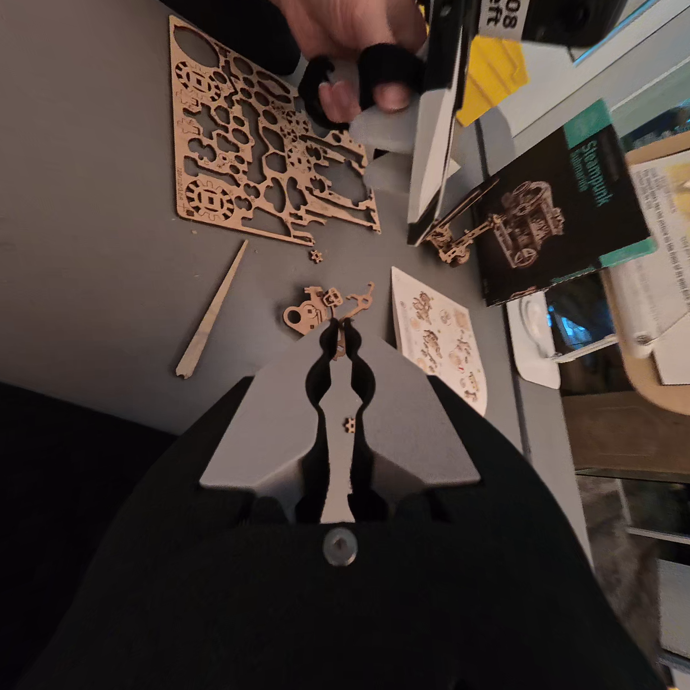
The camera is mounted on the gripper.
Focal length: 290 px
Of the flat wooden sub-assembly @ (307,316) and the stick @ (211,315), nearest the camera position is the stick.
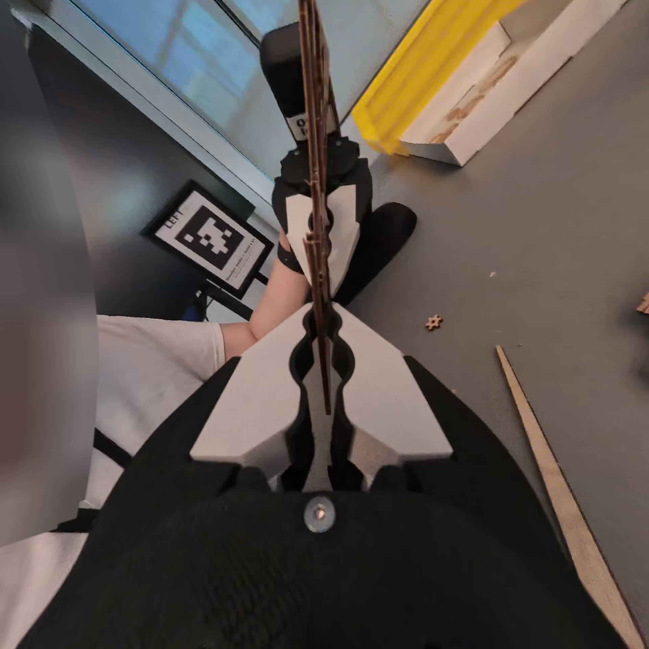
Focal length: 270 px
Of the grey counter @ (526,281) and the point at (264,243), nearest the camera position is the grey counter @ (526,281).
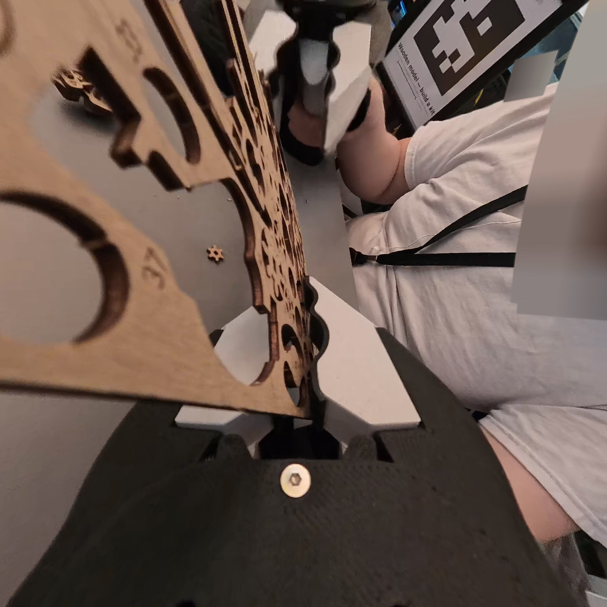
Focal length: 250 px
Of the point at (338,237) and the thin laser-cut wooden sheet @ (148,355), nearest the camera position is the thin laser-cut wooden sheet @ (148,355).
